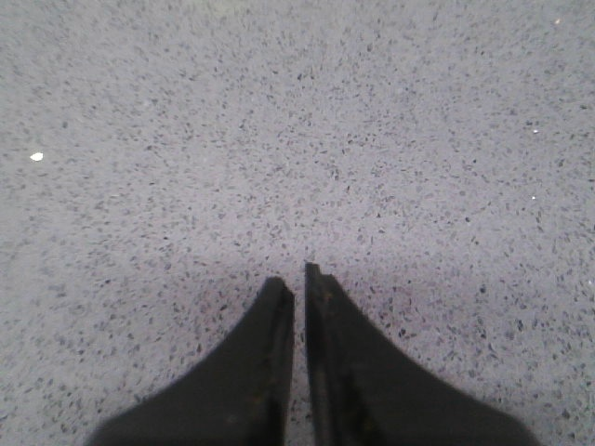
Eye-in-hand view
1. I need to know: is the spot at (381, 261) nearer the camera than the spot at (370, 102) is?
Yes.
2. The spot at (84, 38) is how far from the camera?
11 inches.
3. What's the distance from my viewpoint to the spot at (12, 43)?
11 inches.
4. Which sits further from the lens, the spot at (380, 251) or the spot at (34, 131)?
The spot at (34, 131).
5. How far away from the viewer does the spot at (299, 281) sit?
8 inches.
